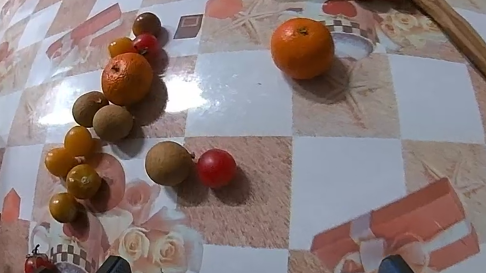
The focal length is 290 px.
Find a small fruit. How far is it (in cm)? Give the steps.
Pixel: (169, 162)
Endpoints: (151, 147), (184, 179)
Apparent size = √((184 - 151)² + (179 - 147)²) = 46 px
Actual size ≈ 2.5 cm
Distance from the camera = focal length × actual size / apparent size = 290 × 2.5 / 46 = 15.8 cm
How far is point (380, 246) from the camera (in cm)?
14.5
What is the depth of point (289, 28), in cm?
15.2
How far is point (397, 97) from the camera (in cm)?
16.4
